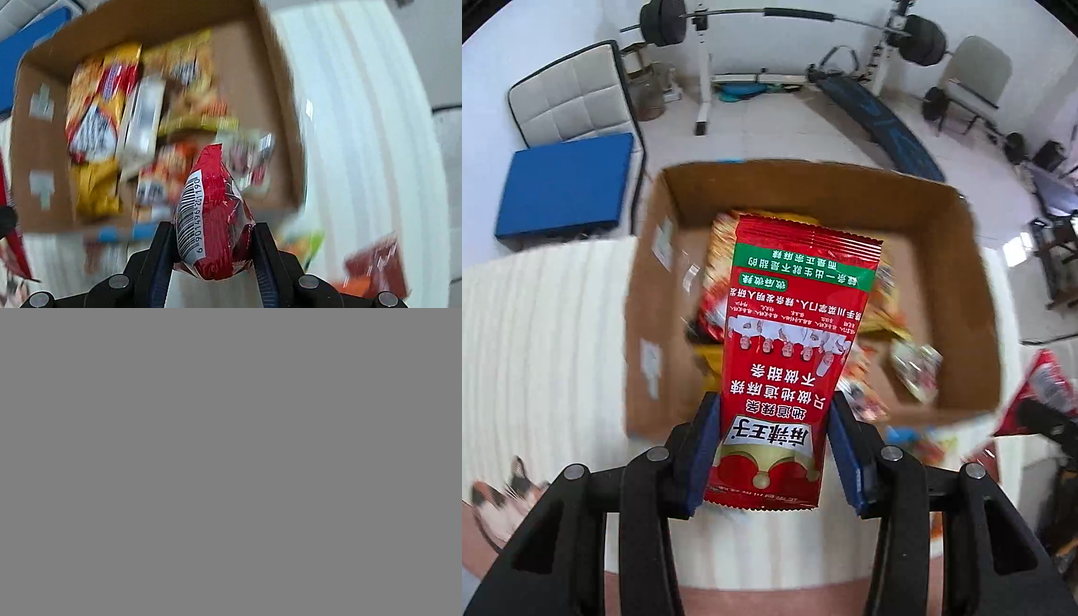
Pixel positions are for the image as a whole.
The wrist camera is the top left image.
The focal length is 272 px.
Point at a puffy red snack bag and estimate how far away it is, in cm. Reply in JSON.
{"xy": [212, 218], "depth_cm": 9.8}
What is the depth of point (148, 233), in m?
0.20
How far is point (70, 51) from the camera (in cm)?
32.2
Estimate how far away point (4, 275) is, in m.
0.42
